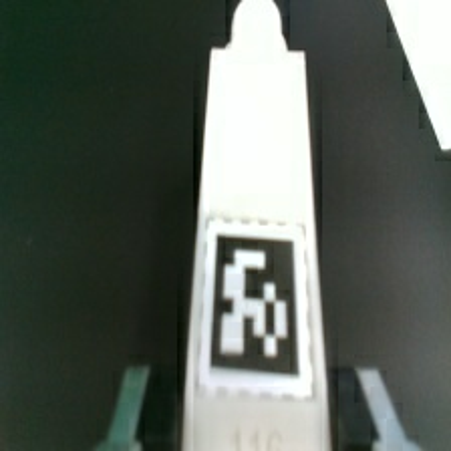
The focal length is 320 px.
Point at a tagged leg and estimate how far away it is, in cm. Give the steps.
Location: (258, 222)
Edge pixels: (198, 225), (315, 225)
Apparent span = 315 - 198 = 117 px
Actual span ≈ 3.0 cm
Depth = focal length · actual span / apparent span = 320 · 3.0 / 117 = 8.2 cm
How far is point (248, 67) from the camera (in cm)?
10.1
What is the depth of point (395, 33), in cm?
15.2
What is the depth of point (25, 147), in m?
0.133
